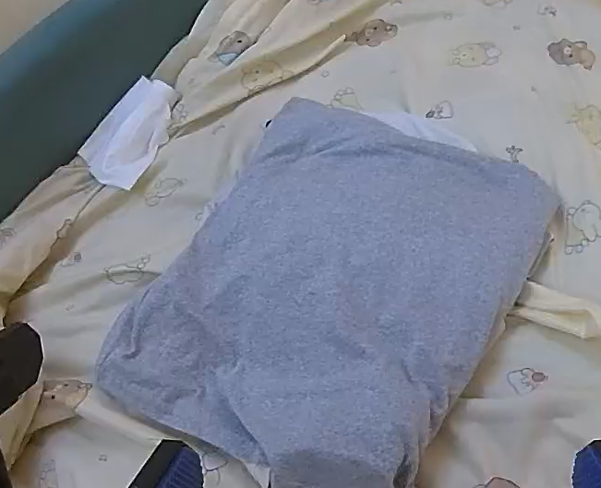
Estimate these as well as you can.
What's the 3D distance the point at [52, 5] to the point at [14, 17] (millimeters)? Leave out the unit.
68
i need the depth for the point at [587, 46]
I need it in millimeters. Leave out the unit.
517
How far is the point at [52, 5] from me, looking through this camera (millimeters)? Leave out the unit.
787
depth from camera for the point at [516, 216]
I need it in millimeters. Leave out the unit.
369
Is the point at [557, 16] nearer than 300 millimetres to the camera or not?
no
